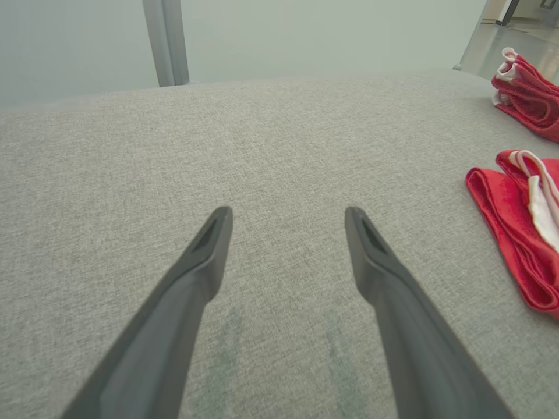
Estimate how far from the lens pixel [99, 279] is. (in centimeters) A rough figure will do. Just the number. 14
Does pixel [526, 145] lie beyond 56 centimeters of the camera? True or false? false
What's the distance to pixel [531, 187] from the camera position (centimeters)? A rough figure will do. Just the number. 19
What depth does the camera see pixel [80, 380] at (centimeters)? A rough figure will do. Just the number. 11
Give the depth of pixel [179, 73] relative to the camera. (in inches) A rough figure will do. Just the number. 25
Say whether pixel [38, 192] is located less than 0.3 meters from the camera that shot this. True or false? true
